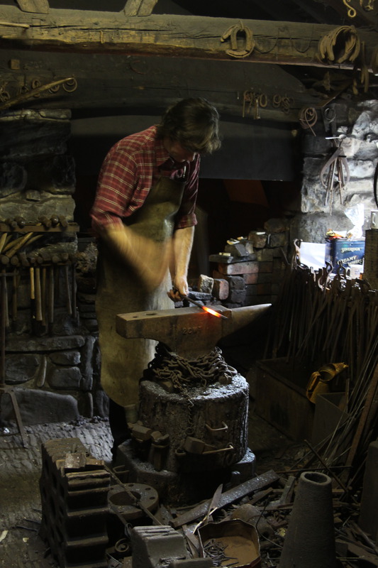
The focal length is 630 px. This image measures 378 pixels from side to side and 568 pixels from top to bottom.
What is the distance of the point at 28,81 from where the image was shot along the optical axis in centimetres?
419

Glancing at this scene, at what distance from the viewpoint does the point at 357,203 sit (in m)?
5.43

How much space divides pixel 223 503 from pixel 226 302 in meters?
2.54

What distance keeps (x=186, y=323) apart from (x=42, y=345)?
1841 millimetres

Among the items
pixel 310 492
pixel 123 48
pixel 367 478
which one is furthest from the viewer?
pixel 123 48

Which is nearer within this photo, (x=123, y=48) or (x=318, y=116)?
(x=123, y=48)

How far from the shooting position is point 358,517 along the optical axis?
2883 millimetres

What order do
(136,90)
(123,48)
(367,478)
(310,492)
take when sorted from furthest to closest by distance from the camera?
(136,90)
(123,48)
(367,478)
(310,492)

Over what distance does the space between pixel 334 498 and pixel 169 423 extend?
88 cm

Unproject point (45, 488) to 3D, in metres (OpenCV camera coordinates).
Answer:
(-0.64, 0.91, 2.82)

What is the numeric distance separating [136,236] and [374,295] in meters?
1.57

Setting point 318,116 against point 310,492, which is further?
point 318,116

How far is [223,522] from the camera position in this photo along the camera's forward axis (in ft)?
8.75

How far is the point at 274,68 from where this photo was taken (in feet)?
16.8

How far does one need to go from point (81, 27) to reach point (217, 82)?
55.4 inches

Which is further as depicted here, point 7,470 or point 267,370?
point 267,370

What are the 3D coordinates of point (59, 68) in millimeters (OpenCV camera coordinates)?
(-884, -1474, 4309)

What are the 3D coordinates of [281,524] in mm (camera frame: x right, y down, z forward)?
(411, 1070, 2805)

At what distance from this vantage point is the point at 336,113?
517 centimetres

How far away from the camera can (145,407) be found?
9.89ft

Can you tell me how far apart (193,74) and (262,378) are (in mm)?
2338

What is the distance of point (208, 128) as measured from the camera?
3.00 m

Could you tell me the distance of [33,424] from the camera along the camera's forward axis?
15.0ft
